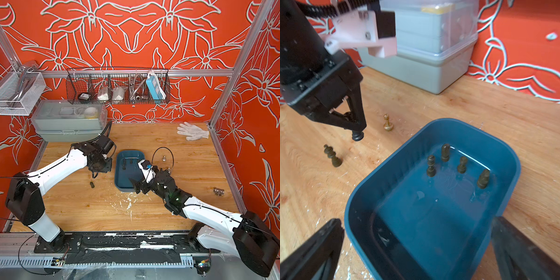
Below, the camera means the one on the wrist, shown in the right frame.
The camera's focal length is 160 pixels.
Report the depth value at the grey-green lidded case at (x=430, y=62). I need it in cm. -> 42.6
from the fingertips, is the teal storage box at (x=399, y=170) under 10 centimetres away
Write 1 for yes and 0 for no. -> 0
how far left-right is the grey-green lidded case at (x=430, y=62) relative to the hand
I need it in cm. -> right: 3.3
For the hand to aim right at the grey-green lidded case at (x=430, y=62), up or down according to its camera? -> up
